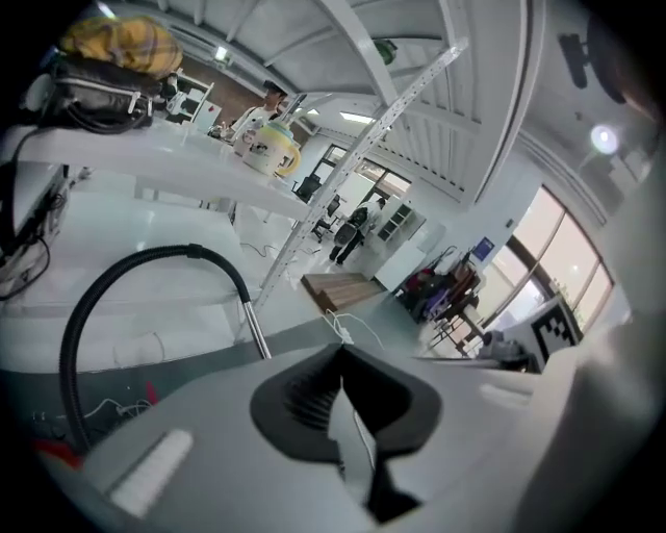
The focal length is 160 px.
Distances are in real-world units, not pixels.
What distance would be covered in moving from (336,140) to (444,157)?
3789 mm

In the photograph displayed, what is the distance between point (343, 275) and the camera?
2674 mm

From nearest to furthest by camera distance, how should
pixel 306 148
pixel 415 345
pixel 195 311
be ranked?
1. pixel 195 311
2. pixel 415 345
3. pixel 306 148

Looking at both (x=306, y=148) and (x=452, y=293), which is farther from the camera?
(x=306, y=148)

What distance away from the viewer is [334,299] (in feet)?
5.83

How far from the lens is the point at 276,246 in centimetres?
226.3

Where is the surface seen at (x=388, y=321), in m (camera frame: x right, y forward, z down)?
(0.693, 1.988, 0.724)

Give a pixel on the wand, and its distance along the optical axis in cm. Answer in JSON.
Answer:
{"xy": [254, 334], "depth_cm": 46.1}

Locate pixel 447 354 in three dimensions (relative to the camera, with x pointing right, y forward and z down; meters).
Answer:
(2.099, 2.381, 1.653)

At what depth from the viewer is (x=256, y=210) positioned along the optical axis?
275.6 cm

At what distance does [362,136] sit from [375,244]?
3.04m

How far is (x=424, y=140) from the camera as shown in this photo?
215.8 centimetres

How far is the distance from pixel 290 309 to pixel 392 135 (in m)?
3.84

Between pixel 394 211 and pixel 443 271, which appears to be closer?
pixel 443 271

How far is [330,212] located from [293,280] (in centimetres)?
231.5

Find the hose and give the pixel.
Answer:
(104, 287)

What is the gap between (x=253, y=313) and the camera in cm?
48.1

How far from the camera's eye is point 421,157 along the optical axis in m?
2.75

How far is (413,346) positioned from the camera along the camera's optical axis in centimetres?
187.6
